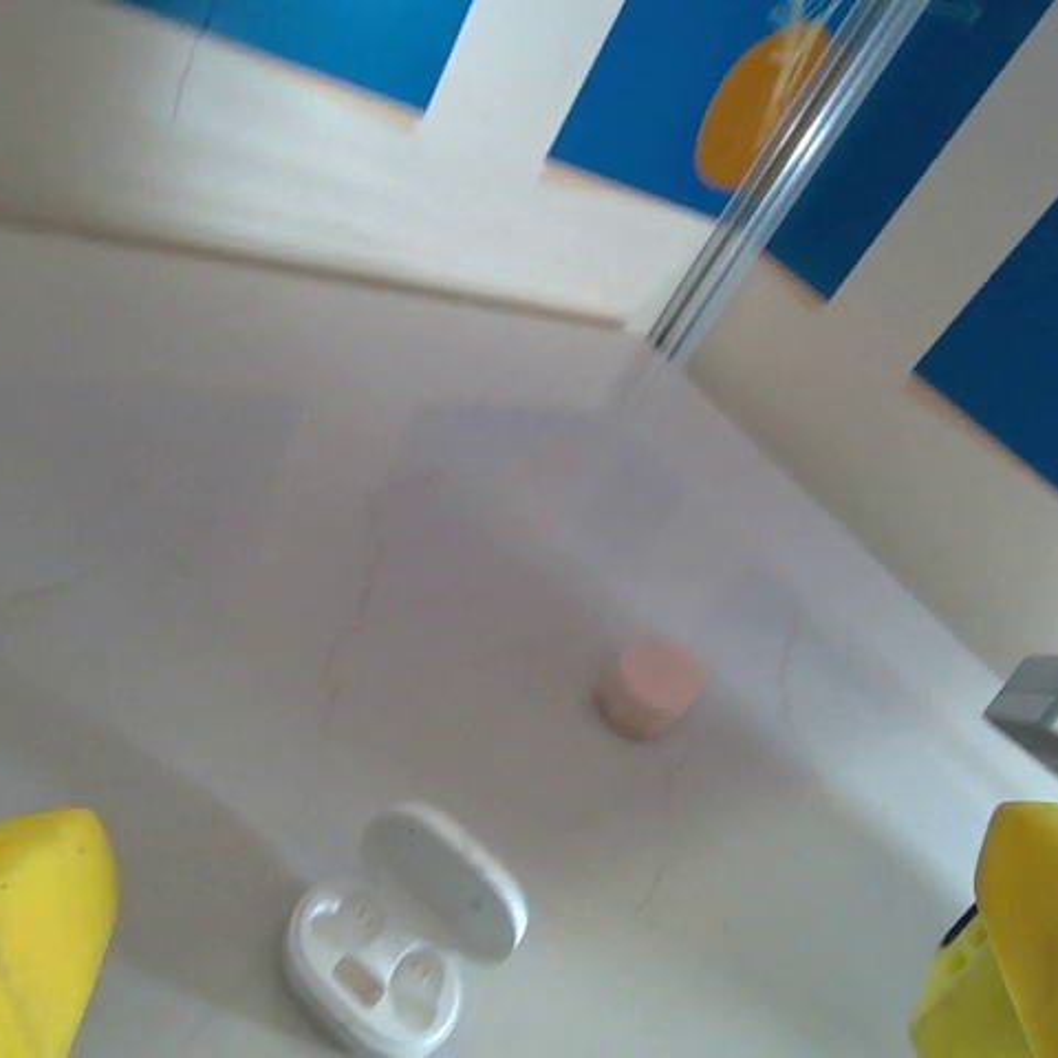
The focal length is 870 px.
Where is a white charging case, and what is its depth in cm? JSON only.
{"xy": [369, 942], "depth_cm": 26.3}
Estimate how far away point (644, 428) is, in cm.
71.9
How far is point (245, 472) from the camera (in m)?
0.431
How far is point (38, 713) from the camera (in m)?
0.285
